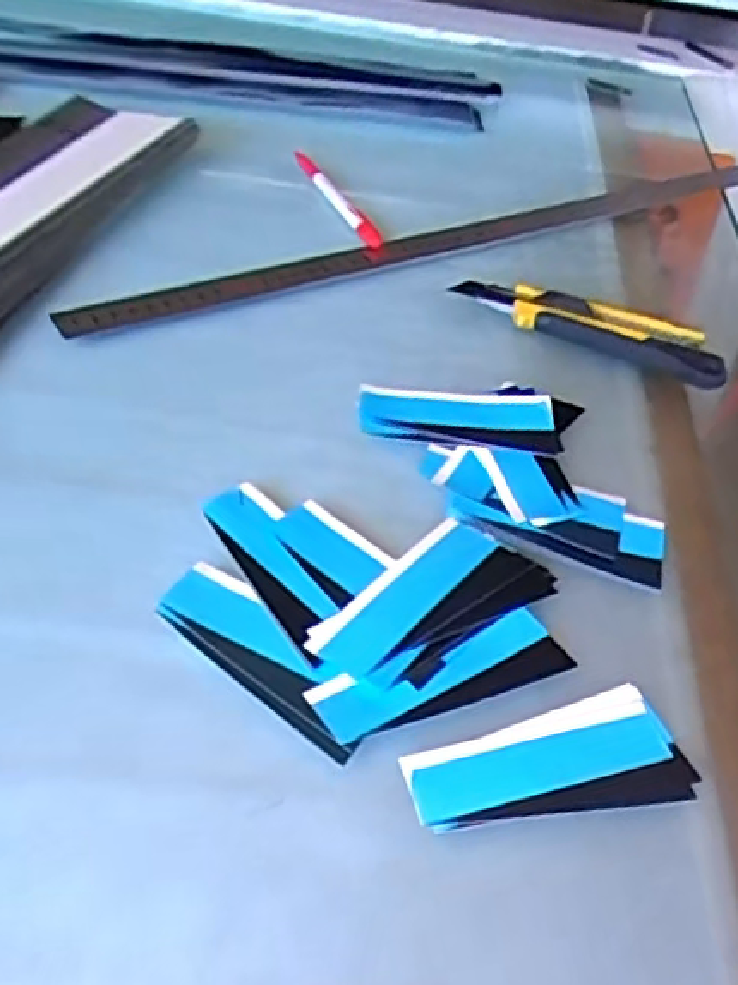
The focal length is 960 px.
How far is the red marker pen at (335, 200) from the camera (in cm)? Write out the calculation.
Edge pixels: (300, 151), (380, 249)
Physical span parallel to the image plane ≈ 8.3 cm
Span in pixels = sqrt((380 - 300)^2 + (249 - 151)^2) = 127 px
Depth = focal length * physical span / span in pixels = 960 * 8.3 / 127 = 62.7 cm
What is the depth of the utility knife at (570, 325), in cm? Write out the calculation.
Edge pixels: (458, 283), (727, 373)
Physical span parallel to the image plane ≈ 16.1 cm
Span in pixels = sqrt((727 - 458)^2 + (373 - 283)^2) = 284 px
Depth = focal length * physical span / span in pixels = 960 * 16.1 / 284 = 54.4 cm
